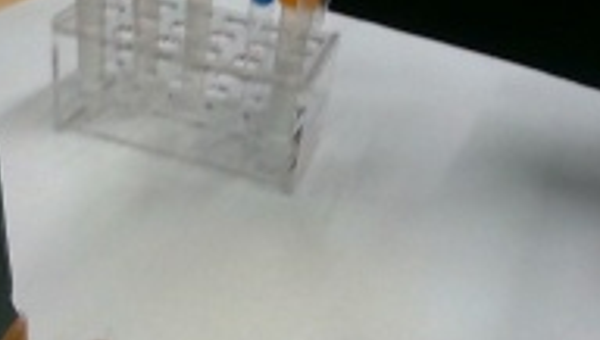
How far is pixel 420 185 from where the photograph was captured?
0.423 metres

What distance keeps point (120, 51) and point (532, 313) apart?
26.0 cm

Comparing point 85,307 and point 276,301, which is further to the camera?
point 276,301

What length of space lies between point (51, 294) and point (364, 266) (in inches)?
6.04

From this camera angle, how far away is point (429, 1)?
0.943 metres

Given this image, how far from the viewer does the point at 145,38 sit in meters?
0.384

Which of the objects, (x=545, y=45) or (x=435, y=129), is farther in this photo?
(x=545, y=45)

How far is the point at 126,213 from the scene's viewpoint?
0.362 m

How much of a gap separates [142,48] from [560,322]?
0.262 m

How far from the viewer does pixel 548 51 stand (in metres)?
0.866

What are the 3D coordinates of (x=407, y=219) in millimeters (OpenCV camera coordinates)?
(61, 28, 393)

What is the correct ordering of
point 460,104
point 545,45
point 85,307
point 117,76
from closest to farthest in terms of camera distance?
point 85,307, point 117,76, point 460,104, point 545,45

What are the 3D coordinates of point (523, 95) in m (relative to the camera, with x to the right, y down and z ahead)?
(0.180, -0.061, 0.553)

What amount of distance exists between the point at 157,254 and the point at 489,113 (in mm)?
290

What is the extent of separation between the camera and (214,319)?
1.017 feet

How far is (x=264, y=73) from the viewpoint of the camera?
369 millimetres

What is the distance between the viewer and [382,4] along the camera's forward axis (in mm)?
989

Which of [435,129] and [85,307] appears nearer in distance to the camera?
[85,307]

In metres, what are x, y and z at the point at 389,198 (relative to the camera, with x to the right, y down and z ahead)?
(0.053, 0.016, 0.407)

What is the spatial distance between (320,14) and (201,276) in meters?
0.147

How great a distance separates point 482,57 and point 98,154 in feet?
1.171

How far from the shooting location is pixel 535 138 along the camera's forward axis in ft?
1.618

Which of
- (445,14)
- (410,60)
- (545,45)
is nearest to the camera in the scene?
(410,60)
